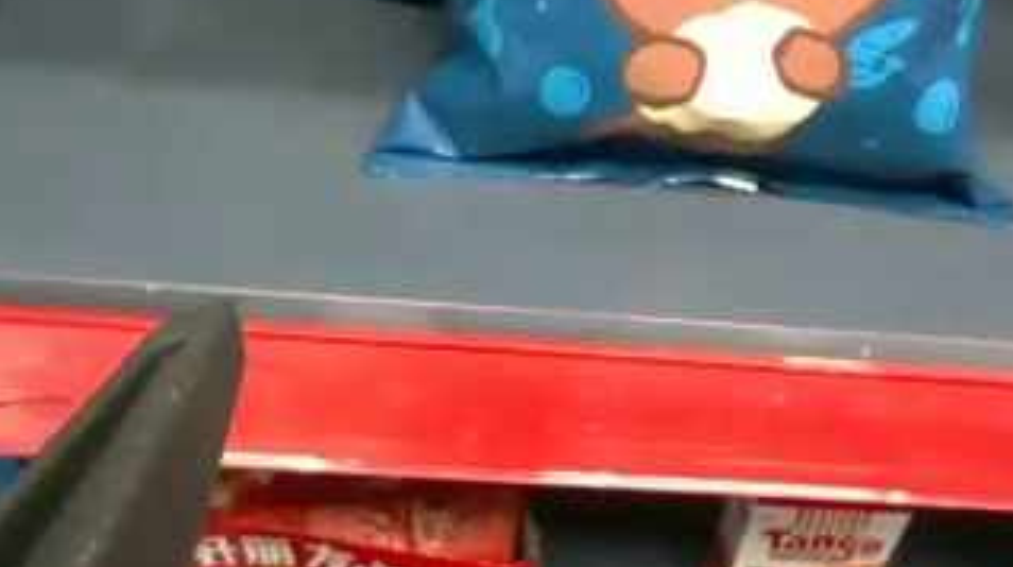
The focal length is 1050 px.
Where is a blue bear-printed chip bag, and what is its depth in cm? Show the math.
Pixel: (718, 1)
Edge pixels: (447, 9), (979, 9)
Span in pixels = 979 − 447 = 532 px
Physical span ≈ 15.6 cm
Depth = focal length × physical span / span in pixels = 1050 × 15.6 / 532 = 30.8 cm
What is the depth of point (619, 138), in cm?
32.2
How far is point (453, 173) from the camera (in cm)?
32.4
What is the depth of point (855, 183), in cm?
33.7
